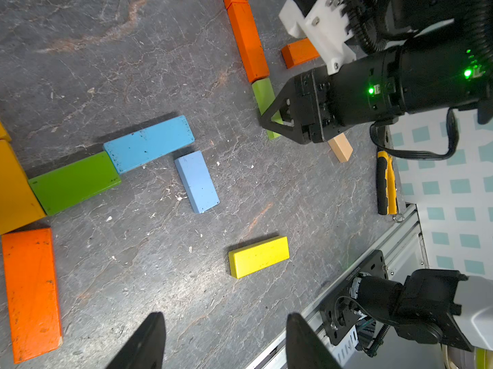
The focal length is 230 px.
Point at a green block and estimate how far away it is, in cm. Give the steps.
Location: (68, 185)
Endpoints: (67, 165), (83, 200)
Apparent span = sqrt((83 - 67)^2 + (200 - 165)^2) = 38 px
Real span ≈ 3.0 cm
Distance from the camera = focal length * real span / apparent span = 230 * 3.0 / 38 = 18.2 cm
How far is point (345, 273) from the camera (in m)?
0.400
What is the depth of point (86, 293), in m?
0.200
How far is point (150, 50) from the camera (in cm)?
24.2
